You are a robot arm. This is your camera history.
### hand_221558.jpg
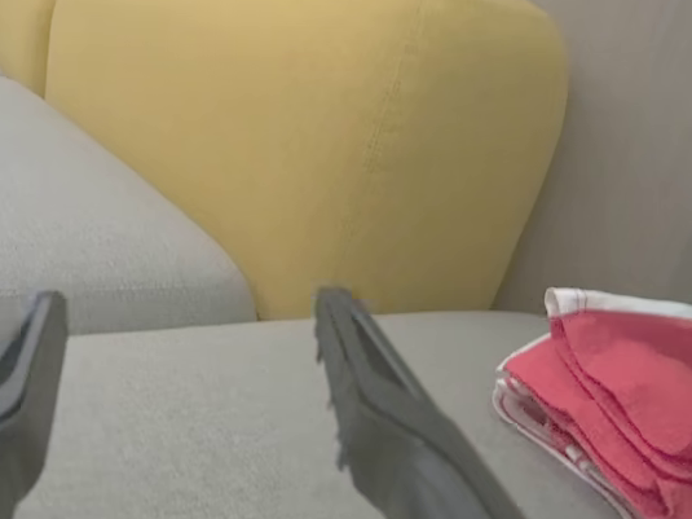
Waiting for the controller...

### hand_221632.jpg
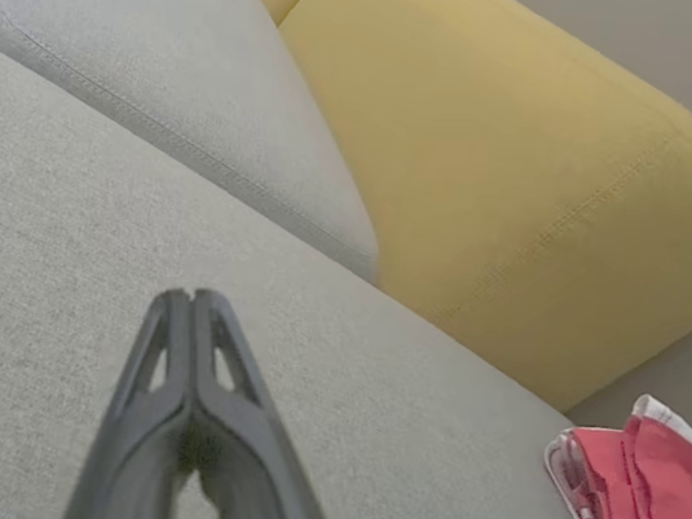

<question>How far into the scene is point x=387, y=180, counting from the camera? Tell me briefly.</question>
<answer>Point x=387, y=180 sits 97.0 centimetres from the camera.</answer>
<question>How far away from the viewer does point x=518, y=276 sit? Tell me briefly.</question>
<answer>In camera coordinates, point x=518, y=276 has a depth of 78.5 centimetres.</answer>
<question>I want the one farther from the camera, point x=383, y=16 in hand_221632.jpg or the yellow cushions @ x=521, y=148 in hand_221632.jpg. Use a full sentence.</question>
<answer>Comparing point x=383, y=16 in hand_221632.jpg with the yellow cushions @ x=521, y=148 in hand_221632.jpg, the object at greater depth is point x=383, y=16 in hand_221632.jpg.</answer>
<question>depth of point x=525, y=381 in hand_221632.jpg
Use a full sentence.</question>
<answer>Relative to the camera, point x=525, y=381 in hand_221632.jpg sits at a depth of 89.5 centimetres.</answer>
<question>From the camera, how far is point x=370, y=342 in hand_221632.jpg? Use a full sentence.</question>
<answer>In camera coordinates, point x=370, y=342 in hand_221632.jpg has a depth of 45.4 centimetres.</answer>
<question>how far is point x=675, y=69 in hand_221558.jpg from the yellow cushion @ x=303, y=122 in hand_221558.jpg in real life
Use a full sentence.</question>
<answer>Measured in 3D, the distance from the yellow cushion @ x=303, y=122 in hand_221558.jpg to point x=675, y=69 in hand_221558.jpg is 39.2 centimetres.</answer>
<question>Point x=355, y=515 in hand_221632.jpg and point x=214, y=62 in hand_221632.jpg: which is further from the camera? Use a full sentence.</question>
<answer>Given point x=355, y=515 in hand_221632.jpg and point x=214, y=62 in hand_221632.jpg, the farther one from the lens is point x=214, y=62 in hand_221632.jpg.</answer>
